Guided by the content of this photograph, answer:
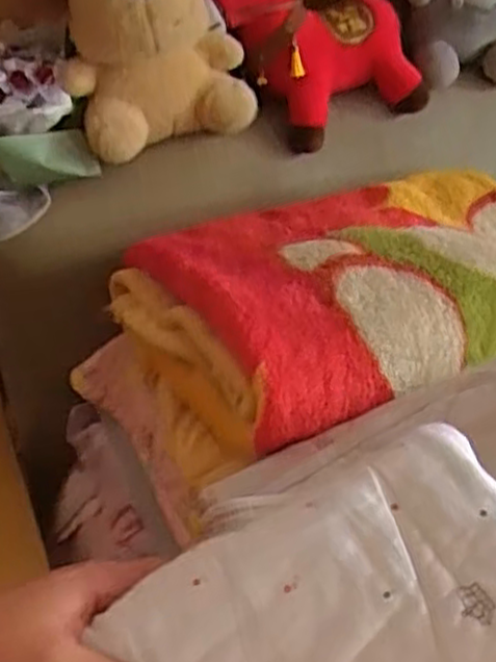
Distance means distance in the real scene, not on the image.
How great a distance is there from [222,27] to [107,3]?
0.469 feet

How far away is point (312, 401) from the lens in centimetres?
55.3

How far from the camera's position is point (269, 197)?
839 millimetres

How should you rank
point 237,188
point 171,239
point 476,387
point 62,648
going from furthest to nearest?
point 237,188 > point 171,239 > point 476,387 > point 62,648

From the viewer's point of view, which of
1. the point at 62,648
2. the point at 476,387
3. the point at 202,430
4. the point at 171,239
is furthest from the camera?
the point at 171,239

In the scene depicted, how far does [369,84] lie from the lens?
2.821ft

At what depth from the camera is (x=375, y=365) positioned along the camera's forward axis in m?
0.576

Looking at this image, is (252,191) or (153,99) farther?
(252,191)

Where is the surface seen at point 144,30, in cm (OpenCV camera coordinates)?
(-8.9, -25.7, 67.7)

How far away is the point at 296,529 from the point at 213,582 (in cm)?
4.4

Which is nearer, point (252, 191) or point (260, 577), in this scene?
point (260, 577)

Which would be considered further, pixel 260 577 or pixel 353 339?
pixel 353 339

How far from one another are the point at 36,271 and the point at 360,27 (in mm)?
420

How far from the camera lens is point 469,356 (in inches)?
24.36

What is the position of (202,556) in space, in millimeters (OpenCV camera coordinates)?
(-21, 103, 366)

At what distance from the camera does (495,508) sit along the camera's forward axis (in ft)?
1.186

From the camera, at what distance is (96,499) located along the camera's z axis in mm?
825

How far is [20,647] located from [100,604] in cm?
4.0

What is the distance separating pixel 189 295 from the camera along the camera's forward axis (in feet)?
2.072

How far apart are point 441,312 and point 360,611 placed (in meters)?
0.320

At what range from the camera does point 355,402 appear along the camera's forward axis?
56.8 centimetres

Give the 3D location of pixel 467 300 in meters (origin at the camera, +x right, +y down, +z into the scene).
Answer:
(0.178, -0.025, 0.629)

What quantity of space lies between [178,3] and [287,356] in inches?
13.58
